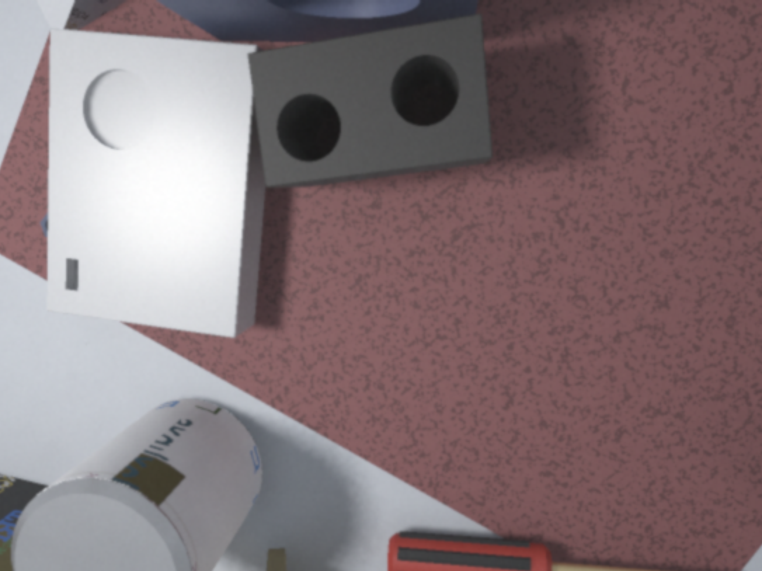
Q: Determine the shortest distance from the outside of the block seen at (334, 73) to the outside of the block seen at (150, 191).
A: 1 cm
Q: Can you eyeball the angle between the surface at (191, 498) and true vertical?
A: 0°
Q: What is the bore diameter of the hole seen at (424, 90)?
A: 2 cm
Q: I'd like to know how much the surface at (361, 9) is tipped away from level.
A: 8°
